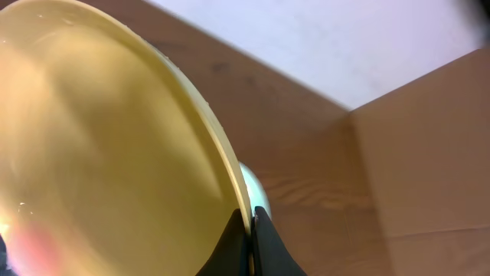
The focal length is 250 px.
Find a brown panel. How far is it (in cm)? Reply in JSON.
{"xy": [429, 154], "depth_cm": 64.0}
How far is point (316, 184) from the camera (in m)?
0.592
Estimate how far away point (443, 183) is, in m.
0.602
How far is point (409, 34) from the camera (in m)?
0.574
